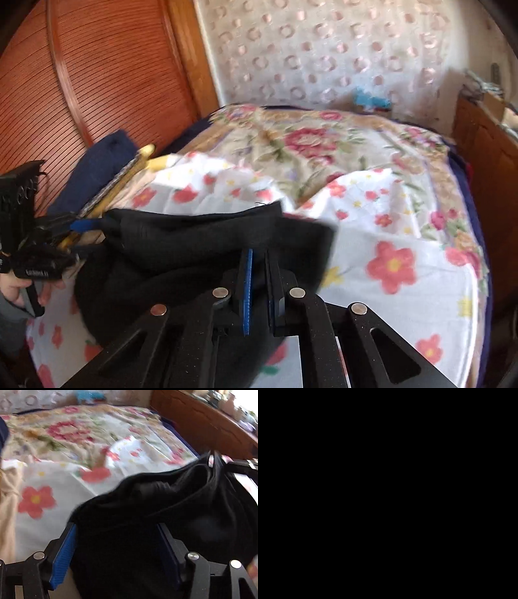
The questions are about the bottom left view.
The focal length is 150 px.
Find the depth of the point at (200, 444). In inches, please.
I'd estimate 54.4 inches.
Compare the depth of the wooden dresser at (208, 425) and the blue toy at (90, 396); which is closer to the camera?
I'd say the wooden dresser.
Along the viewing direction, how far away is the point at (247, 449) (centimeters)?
I'd estimate 95.9 centimeters.
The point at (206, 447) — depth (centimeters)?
Somewhere near 133.0 centimeters.
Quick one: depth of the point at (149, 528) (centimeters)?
Roughly 13.2 centimeters.
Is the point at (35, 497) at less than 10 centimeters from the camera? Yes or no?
no
